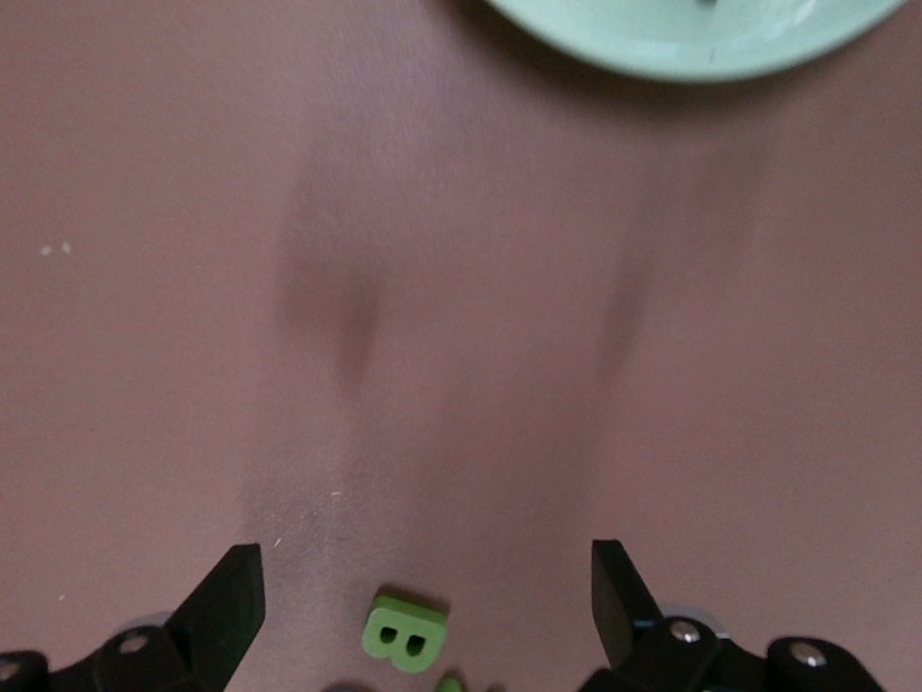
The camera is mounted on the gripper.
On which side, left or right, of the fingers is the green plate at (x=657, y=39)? right
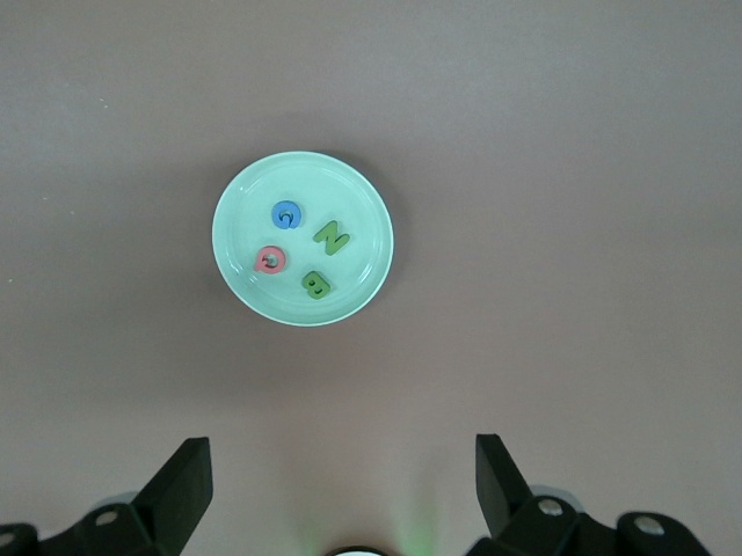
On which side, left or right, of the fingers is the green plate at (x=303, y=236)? left
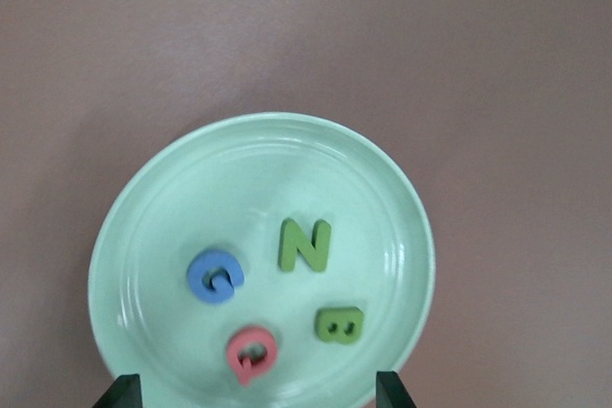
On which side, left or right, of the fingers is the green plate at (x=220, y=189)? left
